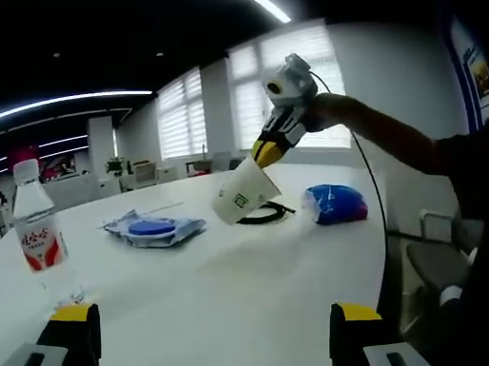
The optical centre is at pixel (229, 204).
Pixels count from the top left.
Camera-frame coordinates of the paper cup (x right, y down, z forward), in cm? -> (3.4, -3.0, 24.7)
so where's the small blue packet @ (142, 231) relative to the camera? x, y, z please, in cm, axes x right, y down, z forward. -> (-14.7, 3.5, 36.2)
